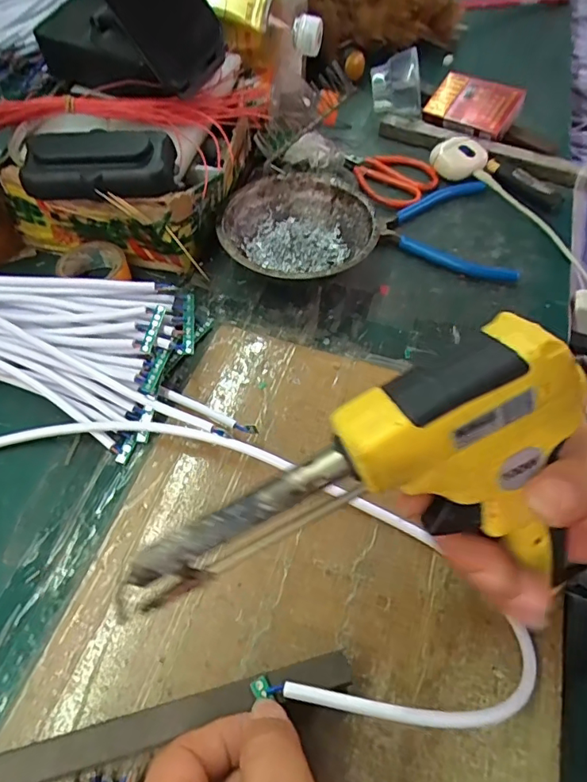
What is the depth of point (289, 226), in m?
0.403
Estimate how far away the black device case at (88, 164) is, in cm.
37.2
